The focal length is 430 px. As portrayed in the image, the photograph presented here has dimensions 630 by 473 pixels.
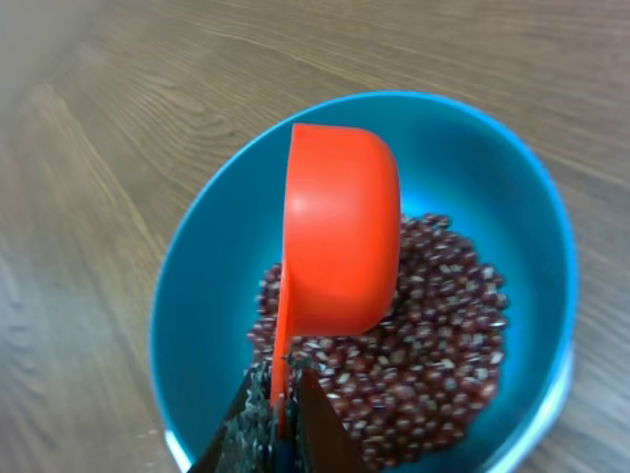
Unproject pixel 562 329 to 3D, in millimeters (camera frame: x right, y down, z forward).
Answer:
(66, 25, 117)

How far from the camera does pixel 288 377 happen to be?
87 mm

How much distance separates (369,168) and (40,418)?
37.3 cm

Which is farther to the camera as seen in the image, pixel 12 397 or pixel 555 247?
pixel 12 397

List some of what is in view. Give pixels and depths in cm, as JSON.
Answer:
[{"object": "bowl", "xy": [204, 302], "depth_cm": 21.1}, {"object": "scoop", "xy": [343, 225], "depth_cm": 10.1}]

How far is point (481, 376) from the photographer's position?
169 mm

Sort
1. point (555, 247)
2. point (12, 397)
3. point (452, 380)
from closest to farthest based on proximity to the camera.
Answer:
point (555, 247) < point (452, 380) < point (12, 397)

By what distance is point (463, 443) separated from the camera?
6.27 inches

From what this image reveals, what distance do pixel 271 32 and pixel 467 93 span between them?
0.245 meters

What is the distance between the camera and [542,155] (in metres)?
0.254

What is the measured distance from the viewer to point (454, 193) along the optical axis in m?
0.203

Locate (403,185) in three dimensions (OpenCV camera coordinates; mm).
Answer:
(45, -26, 221)

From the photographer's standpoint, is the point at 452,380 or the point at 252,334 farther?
the point at 252,334

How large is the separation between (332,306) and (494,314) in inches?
3.99

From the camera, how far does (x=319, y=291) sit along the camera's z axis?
0.104 metres

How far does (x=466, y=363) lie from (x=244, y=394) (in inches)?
4.81

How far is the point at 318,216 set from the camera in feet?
0.331

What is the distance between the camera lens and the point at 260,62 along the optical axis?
0.432 metres
